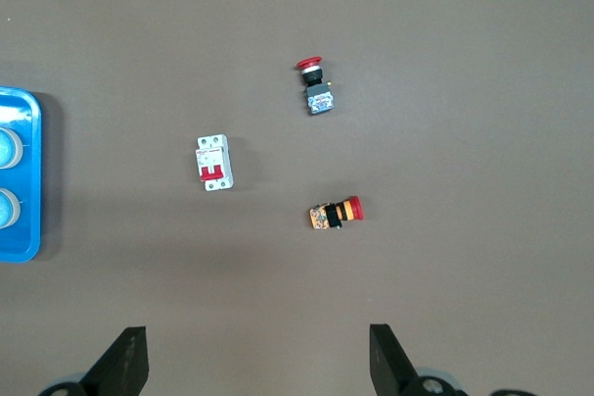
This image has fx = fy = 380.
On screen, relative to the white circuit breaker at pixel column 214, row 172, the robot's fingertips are lower.
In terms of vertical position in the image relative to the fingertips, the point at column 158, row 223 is further up.
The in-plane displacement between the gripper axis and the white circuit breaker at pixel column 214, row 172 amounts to 79 millimetres to the left and 48 millimetres up.
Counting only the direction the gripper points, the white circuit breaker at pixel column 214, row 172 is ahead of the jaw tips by 365 millimetres.
